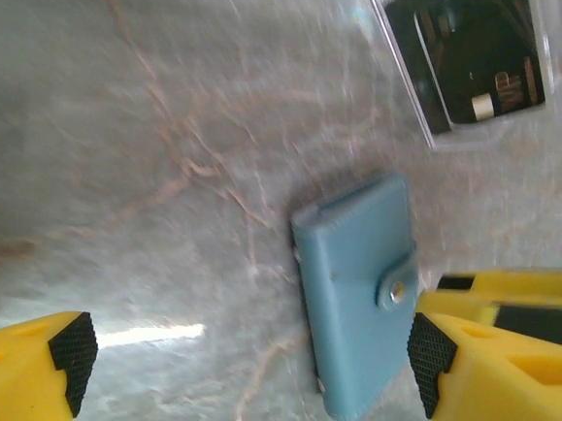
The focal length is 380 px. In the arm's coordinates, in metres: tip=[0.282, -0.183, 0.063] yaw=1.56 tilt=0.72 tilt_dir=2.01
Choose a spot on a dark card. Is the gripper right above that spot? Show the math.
Dark card: at (474, 62)
Where the gripper would land: (161, 270)
Error right in the picture ≈ 0.155 m
Error up in the picture ≈ 0.079 m
Picture right, in the arm's axes = (cos(yaw), sin(yaw)) = (cos(1.56), sin(1.56)) = (0.011, 1.000)
Picture up, in the arm's axes = (-sin(yaw), cos(yaw)) = (-1.000, 0.011)
Move = error right × picture right + error up × picture up = 0.155 × (0.011, 1.000) + 0.079 × (-1.000, 0.011) = (-0.077, 0.156) m
Goal = tip + move = (0.282, -0.183) + (-0.077, 0.156) = (0.205, -0.027) m
Length of the move = √((-0.077)² + 0.156²) = 0.174 m
Lined up (within 0.02 m)? 0.174 ≥ 0.02, so no
